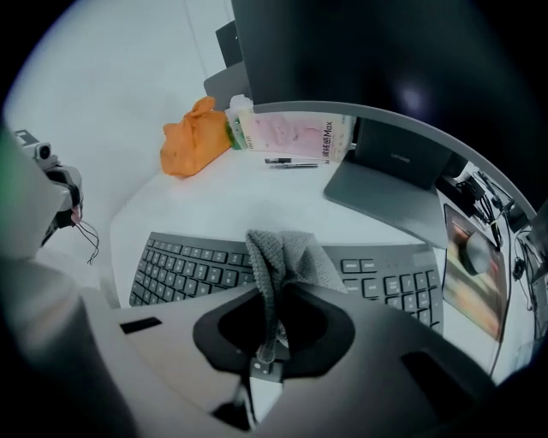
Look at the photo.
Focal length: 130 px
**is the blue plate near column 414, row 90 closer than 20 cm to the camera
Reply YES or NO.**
Blue plate not visible

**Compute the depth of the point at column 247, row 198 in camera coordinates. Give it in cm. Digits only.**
23.0

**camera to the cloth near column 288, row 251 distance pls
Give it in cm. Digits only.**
9.9

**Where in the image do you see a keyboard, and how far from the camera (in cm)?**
column 187, row 265, 13.7 cm

